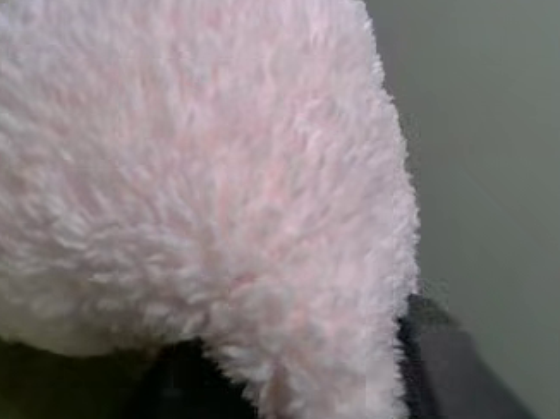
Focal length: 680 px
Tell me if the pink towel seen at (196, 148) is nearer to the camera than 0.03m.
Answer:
Nope
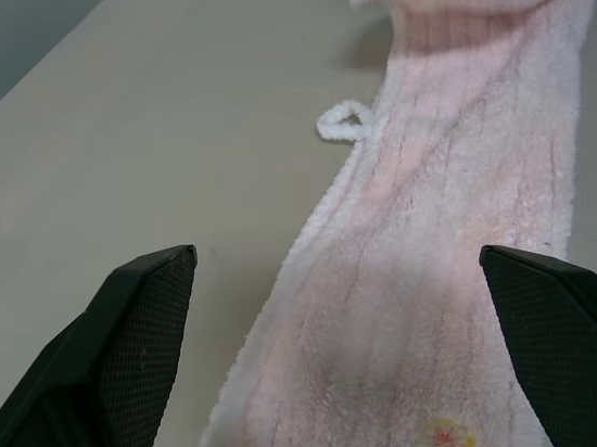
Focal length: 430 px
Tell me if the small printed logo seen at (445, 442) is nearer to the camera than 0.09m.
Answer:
Nope
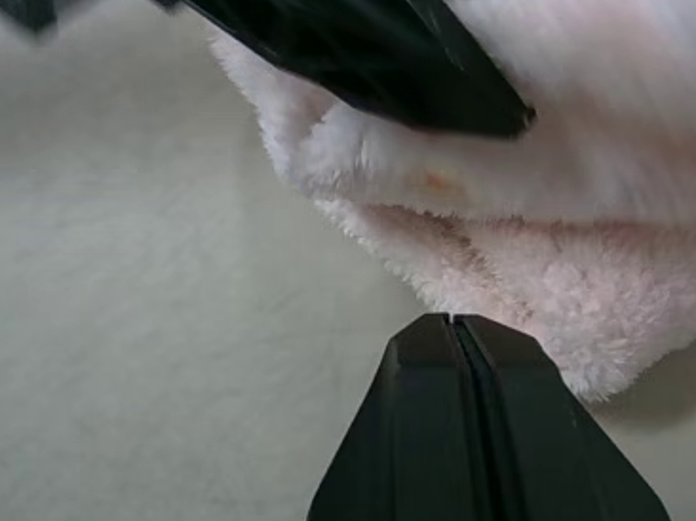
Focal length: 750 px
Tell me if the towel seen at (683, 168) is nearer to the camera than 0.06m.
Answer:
Nope
